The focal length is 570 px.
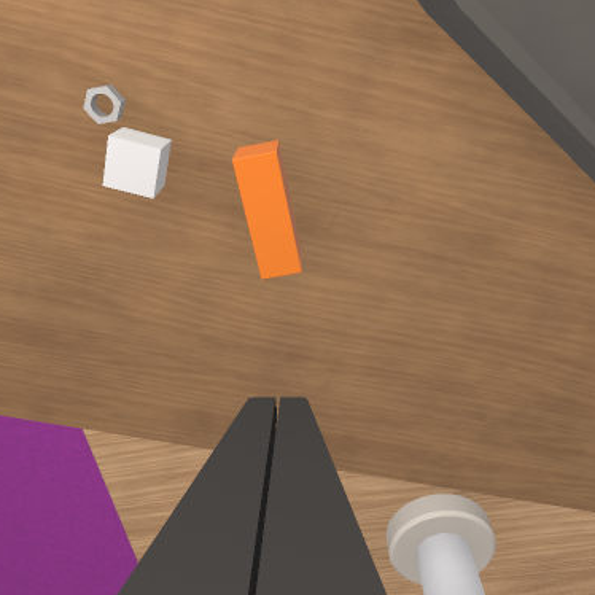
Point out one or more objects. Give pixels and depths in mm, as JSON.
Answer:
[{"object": "cube", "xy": [136, 163], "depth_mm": 323}, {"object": "block", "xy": [268, 209], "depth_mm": 327}, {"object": "nut", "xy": [94, 108], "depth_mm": 332}]

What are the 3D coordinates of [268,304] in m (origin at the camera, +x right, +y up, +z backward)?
(-0.020, -0.005, -0.393)

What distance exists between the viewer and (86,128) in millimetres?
343

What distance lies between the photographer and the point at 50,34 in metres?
0.321

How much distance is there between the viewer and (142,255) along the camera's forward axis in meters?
0.378

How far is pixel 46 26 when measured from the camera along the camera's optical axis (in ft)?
1.049

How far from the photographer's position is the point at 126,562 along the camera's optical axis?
1788 millimetres

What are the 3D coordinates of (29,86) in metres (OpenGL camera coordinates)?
(-0.156, 0.122, -0.333)

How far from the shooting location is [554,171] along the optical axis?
35.2 cm

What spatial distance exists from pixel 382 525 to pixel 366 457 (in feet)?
0.260

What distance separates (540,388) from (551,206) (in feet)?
0.469

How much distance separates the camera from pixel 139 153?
32.0 cm

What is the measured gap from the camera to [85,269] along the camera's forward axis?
0.383 m
